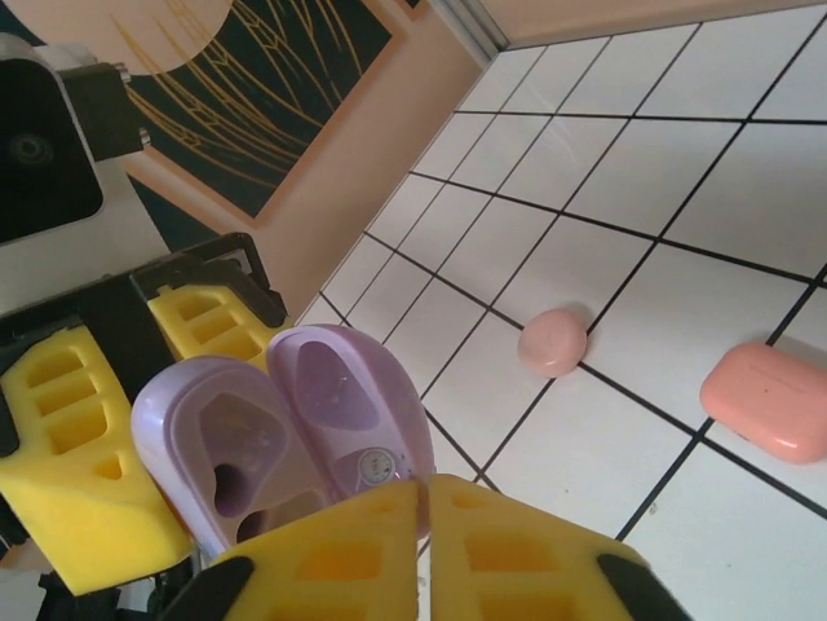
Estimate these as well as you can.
Q: To back away from the pale pink case at (553, 343), should the gripper move toward the right or left side of the image?
A: Left
Q: To move the coral case at (765, 401) off the picture by the shortest route, should it be slid right or left?
A: Right
